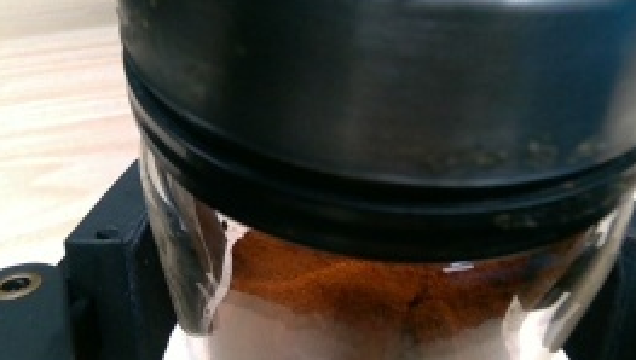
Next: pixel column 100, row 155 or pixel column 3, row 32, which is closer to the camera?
Pixel column 100, row 155
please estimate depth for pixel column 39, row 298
Roughly 7 cm
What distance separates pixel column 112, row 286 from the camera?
Roughly 7 cm
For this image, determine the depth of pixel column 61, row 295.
Roughly 7 cm
